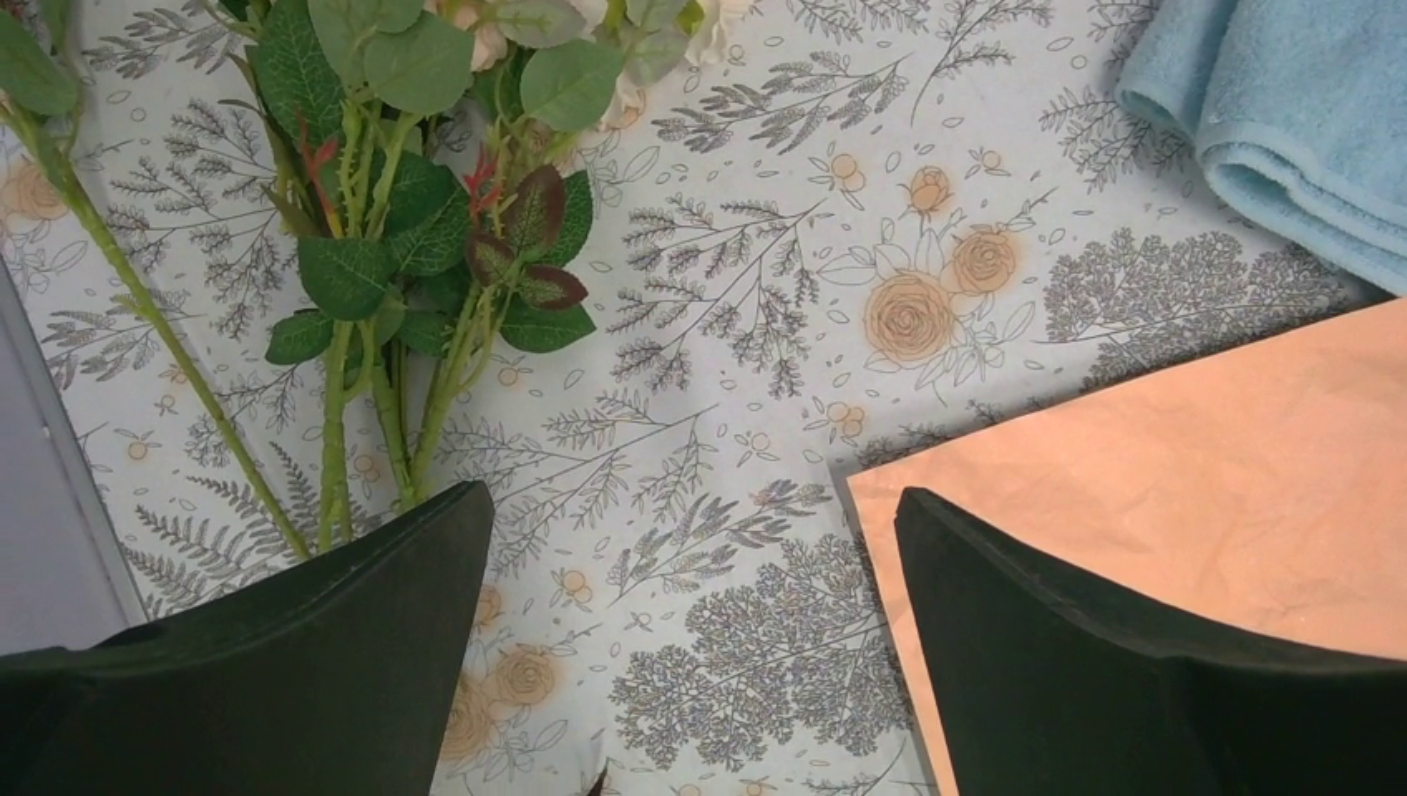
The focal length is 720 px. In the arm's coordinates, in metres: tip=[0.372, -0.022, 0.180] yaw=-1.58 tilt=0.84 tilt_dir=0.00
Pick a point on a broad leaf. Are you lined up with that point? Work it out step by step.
Broad leaf: at (573, 70)
Spot straight below the gripper: (705, 434)
Error right in the picture ≈ -0.048 m
Error up in the picture ≈ 0.137 m
Picture right, in the arm's axes = (cos(yaw), sin(yaw)) = (cos(-1.58), sin(-1.58)) = (-0.009, -1.000)
Picture up, in the arm's axes = (-sin(yaw), cos(yaw)) = (1.000, -0.009)
Move = error right × picture right + error up × picture up = -0.048 × (-0.009, -1.000) + 0.137 × (1.000, -0.009) = (0.137, 0.047) m
Goal = tip + move = (0.372, -0.022) + (0.137, 0.047) = (0.509, 0.025) m
Distance to move = √(0.137² + 0.047²) = 0.145 m
Lined up (within 0.02 m)? 0.145 ≥ 0.02, so no
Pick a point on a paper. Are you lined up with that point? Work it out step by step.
Paper: at (1203, 481)
Spot straight below the gripper: (705, 434)
Error right in the picture ≈ 0.220 m
Error up in the picture ≈ -0.019 m
Picture right, in the arm's axes = (cos(yaw), sin(yaw)) = (cos(-1.58), sin(-1.58)) = (-0.009, -1.000)
Picture up, in the arm's axes = (-sin(yaw), cos(yaw)) = (1.000, -0.009)
Move = error right × picture right + error up × picture up = 0.220 × (-0.009, -1.000) + (-0.019) × (1.000, -0.009) = (-0.021, -0.220) m
Goal = tip + move = (0.372, -0.022) + (-0.021, -0.220) = (0.351, -0.242) m
Distance to move = √((-0.021)² + (-0.220)²) = 0.221 m
Lined up (within 0.02 m)? 0.221 ≥ 0.02, so no
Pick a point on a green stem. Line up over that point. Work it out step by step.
Green stem: at (65, 173)
Spot straight below the gripper: (705, 434)
Error right in the picture ≈ -0.264 m
Error up in the picture ≈ 0.108 m
Picture right, in the arm's axes = (cos(yaw), sin(yaw)) = (cos(-1.58), sin(-1.58)) = (-0.009, -1.000)
Picture up, in the arm's axes = (-sin(yaw), cos(yaw)) = (1.000, -0.009)
Move = error right × picture right + error up × picture up = -0.264 × (-0.009, -1.000) + 0.108 × (1.000, -0.009) = (0.110, 0.263) m
Goal = tip + move = (0.372, -0.022) + (0.110, 0.263) = (0.482, 0.241) m
Distance to move = √(0.110² + 0.263²) = 0.285 m
Lined up before moving (within 0.02 m)? 0.285 ≥ 0.02, so no
